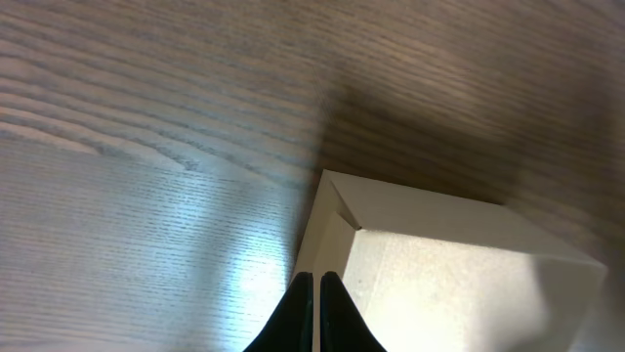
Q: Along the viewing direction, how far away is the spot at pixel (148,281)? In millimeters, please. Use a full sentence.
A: The spot at pixel (148,281) appears at a camera distance of 273 millimeters.
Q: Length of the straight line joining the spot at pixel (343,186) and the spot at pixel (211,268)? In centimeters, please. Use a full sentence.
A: The distance from the spot at pixel (343,186) to the spot at pixel (211,268) is 14.2 centimeters.
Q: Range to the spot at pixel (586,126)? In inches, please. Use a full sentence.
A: The range from the camera to the spot at pixel (586,126) is 11.7 inches.
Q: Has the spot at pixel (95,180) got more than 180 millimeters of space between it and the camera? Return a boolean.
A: True
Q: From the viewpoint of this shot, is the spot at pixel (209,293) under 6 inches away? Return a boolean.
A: False
